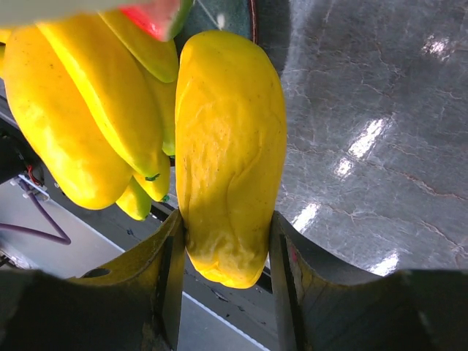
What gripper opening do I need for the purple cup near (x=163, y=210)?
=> I can't answer that: there isn't a purple cup in the photo.
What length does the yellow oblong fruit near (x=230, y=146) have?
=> I'd put the yellow oblong fruit near (x=230, y=146) at 11.2 cm.
